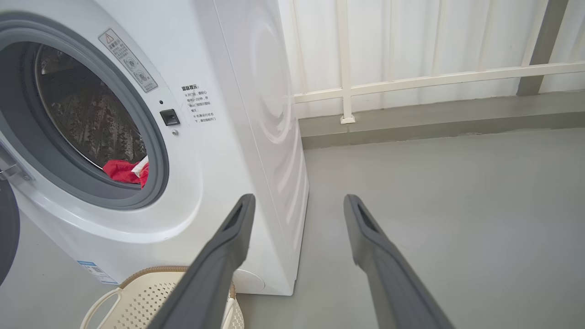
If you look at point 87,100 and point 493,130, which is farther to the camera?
point 493,130

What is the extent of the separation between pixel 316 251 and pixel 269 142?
37.0cm

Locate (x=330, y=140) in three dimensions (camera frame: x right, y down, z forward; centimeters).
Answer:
(19.3, -10.2, 108.2)

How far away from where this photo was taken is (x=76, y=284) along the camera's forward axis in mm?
692

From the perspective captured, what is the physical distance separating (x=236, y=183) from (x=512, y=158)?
3.191 feet

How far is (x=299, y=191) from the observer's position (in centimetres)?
66.1

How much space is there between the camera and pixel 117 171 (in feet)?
1.62

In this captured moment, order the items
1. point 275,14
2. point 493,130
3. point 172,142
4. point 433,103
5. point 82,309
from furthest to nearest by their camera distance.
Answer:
point 433,103
point 493,130
point 82,309
point 275,14
point 172,142

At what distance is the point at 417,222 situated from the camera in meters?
0.64

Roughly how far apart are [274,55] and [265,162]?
252 millimetres

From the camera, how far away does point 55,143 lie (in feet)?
1.45

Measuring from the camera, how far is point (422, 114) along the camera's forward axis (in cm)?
104.7

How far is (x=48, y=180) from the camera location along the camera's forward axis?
431mm

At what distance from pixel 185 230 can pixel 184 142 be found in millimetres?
188

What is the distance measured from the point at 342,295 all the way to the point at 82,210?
1.968 ft

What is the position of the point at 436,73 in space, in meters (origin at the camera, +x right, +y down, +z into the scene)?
(0.664, -0.403, 1.003)

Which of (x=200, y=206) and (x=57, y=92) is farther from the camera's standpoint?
(x=57, y=92)

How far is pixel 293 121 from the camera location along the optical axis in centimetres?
64.4

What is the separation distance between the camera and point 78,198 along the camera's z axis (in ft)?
1.48

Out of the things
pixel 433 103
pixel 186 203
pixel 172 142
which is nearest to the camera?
pixel 172 142

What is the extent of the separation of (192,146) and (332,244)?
1.567ft

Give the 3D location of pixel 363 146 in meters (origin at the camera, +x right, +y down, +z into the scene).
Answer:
(0.341, -0.073, 1.049)

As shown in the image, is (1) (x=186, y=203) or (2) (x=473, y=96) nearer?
(1) (x=186, y=203)
